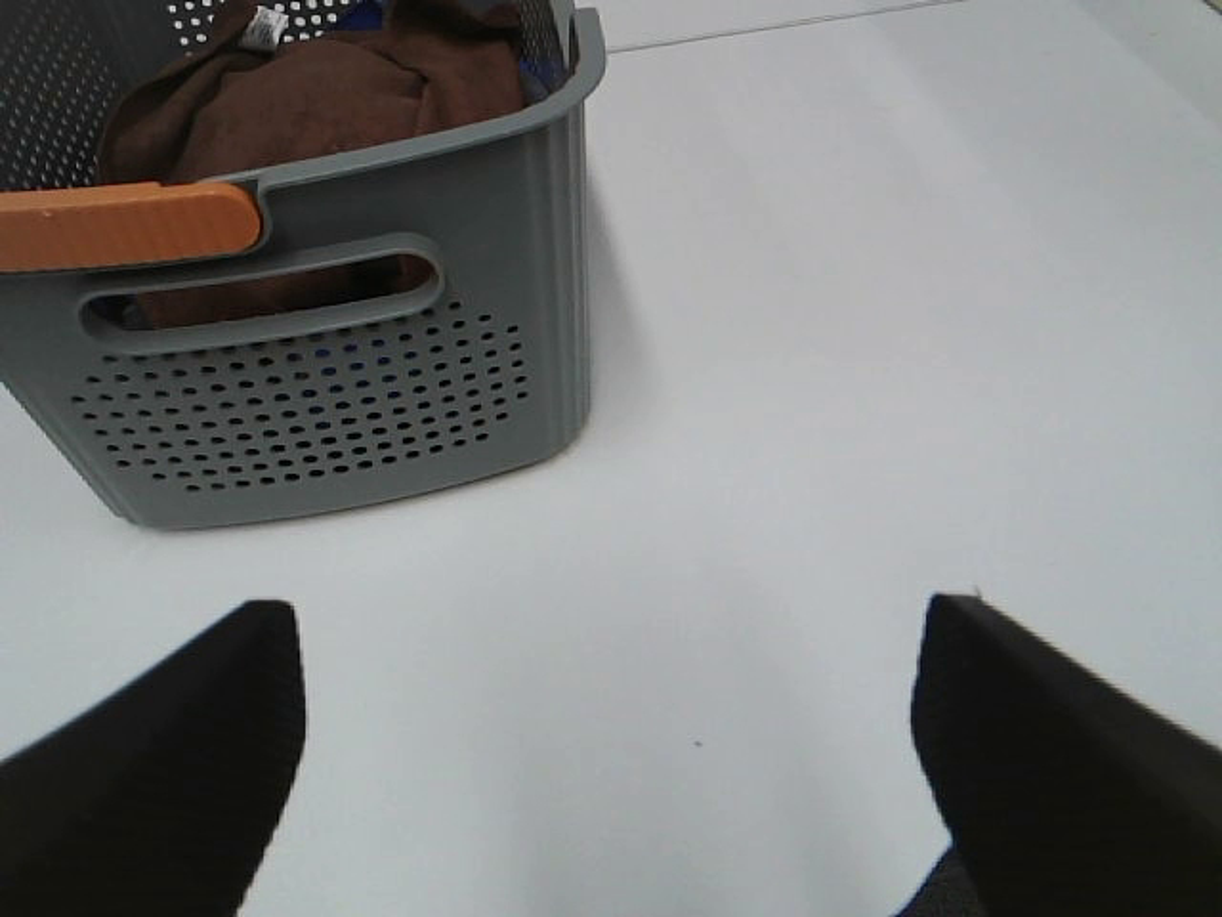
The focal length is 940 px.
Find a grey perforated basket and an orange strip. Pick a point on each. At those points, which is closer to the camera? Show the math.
Grey perforated basket: at (327, 383), depth ~ 36.3 cm
Orange strip: at (125, 224), depth ~ 28.0 cm
Compare the depths: 28.0 < 36.3
Closer to the camera: orange strip
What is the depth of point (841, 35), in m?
0.718
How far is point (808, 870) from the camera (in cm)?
33.6
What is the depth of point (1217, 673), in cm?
37.9
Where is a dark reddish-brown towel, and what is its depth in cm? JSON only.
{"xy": [316, 98], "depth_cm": 42.0}
